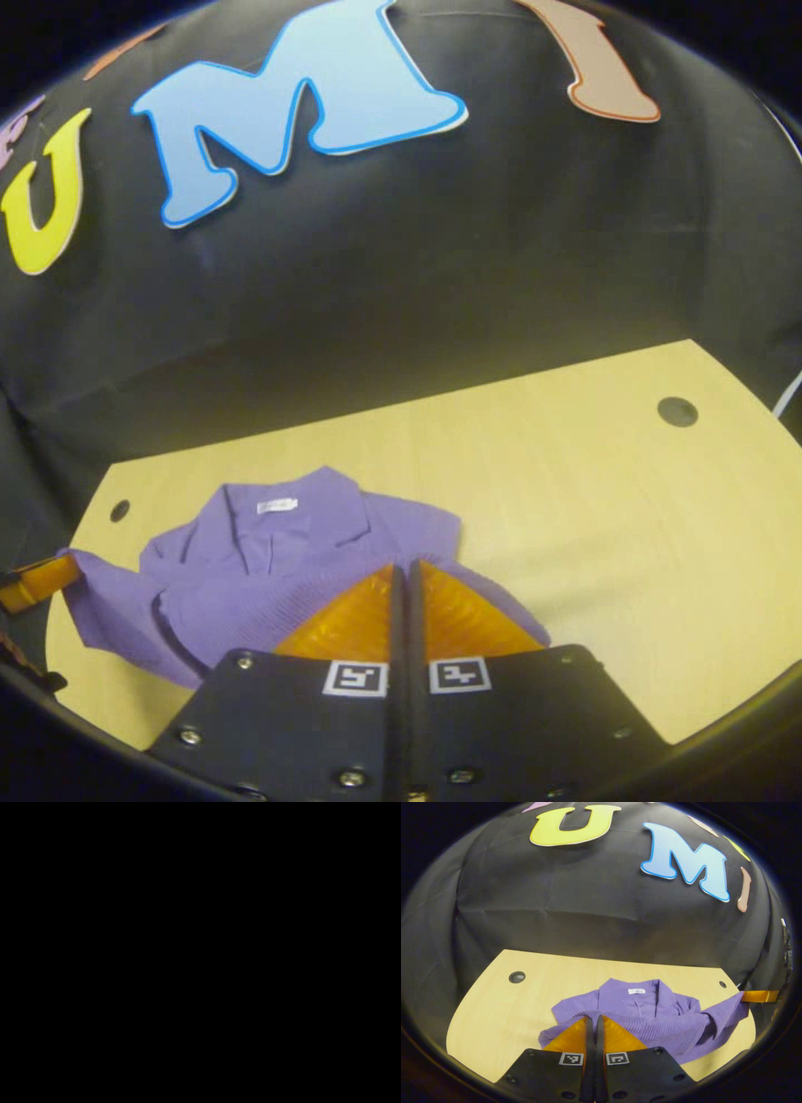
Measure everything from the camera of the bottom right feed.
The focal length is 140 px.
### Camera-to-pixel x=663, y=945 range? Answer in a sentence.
The camera depth at pixel x=663, y=945 is 468 mm.

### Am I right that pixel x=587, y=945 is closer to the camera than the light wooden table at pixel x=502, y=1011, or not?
no

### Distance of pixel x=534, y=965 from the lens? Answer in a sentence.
Pixel x=534, y=965 has a depth from the camera of 432 mm.

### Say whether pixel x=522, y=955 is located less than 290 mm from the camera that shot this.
no

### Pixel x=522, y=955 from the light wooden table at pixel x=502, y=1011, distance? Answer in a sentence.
The straight-line distance between pixel x=522, y=955 and the light wooden table at pixel x=502, y=1011 is 285 mm.

